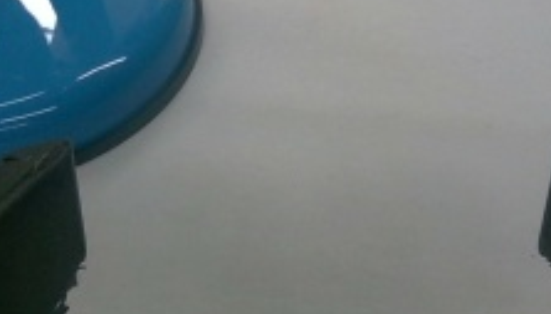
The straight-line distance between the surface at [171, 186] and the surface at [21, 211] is 4 inches.
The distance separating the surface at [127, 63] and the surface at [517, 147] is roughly 5 inches.
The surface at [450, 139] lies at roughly 7 inches from the camera.
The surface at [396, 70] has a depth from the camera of 8 inches.
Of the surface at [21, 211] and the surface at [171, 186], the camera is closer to the surface at [21, 211].
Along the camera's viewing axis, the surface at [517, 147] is 7 inches out.
